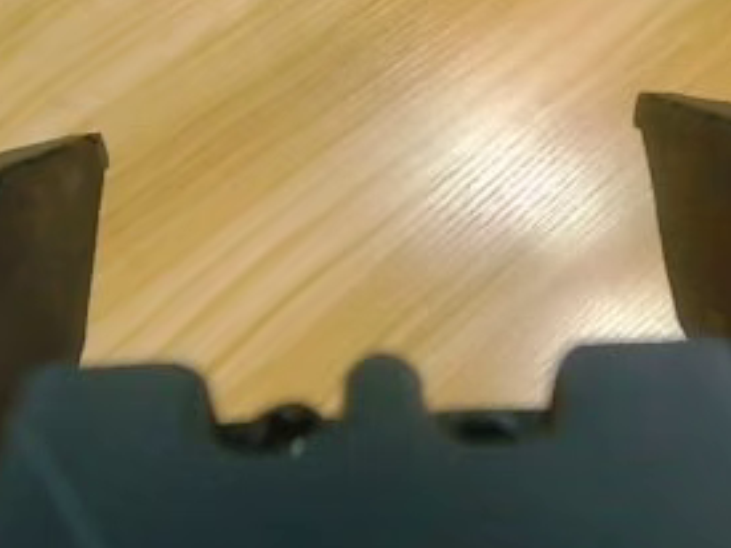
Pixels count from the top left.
Operator: Would you say point (147,248) lies more than 20 cm from where the camera is?
A. Yes
B. No
Robot: A
Operator: distance camera point (445,22)
A. 79.9 cm
B. 173.5 cm
C. 36.8 cm
Robot: C
Operator: Could you estimate how far point (636,22) is from the camera?
A. 38.5 cm
B. 22.0 cm
C. 67.5 cm
Robot: A
Operator: What's the range from the camera to point (700,75)?
A. 84.3 cm
B. 38.9 cm
Robot: B
Operator: Kindly provide the distance between point (445,22) and point (267,51).
A. 2.5 cm
B. 5.7 cm
C. 3.7 cm
D. 8.7 cm
Robot: D
Operator: Report the depth value at point (166,59).
A. 73.0 cm
B. 34.5 cm
Robot: B
Operator: Depth estimate for point (408,49), please.
A. 18.6 cm
B. 71.4 cm
C. 36.4 cm
D. 9.5 cm
Robot: C
Operator: Give an estimate of the distance between point (166,59) and point (700,75).
A. 8.6 cm
B. 15.0 cm
C. 45.6 cm
D. 26.1 cm
Robot: D
